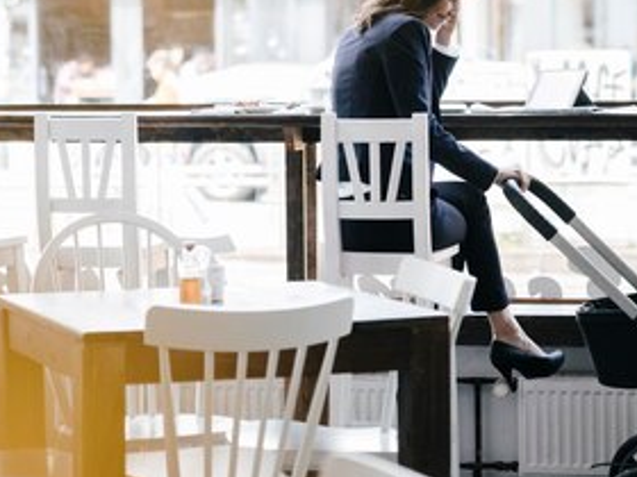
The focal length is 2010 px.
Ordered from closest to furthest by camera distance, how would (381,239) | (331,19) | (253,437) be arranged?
(253,437), (381,239), (331,19)

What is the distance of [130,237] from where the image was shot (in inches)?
204

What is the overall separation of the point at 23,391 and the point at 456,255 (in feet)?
5.29

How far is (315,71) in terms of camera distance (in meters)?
6.62

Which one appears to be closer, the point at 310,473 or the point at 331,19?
the point at 310,473

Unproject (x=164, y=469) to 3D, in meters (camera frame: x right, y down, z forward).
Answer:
(-0.30, 0.45, 3.99)

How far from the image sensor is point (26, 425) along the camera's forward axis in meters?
4.41

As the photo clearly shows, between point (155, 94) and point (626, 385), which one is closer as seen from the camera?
point (626, 385)

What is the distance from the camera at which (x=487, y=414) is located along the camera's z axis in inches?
228

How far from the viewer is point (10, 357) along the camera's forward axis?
14.3 feet

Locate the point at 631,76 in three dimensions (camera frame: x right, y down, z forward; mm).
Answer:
(1006, -523, 6426)

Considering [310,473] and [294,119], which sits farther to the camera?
[294,119]

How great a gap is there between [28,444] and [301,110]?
1957 mm

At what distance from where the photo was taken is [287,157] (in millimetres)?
5929

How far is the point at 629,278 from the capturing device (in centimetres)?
513

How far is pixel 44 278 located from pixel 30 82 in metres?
2.19

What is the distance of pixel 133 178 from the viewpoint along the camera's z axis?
18.8ft

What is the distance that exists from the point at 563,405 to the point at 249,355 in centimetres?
192

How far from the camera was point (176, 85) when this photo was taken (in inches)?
263

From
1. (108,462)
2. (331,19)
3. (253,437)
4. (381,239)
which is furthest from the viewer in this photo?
(331,19)

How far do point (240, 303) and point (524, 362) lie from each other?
1.44m

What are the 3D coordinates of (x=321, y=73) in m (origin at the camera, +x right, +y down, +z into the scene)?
(0.01, -0.54, 6.60)

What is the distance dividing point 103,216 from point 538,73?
2021 mm
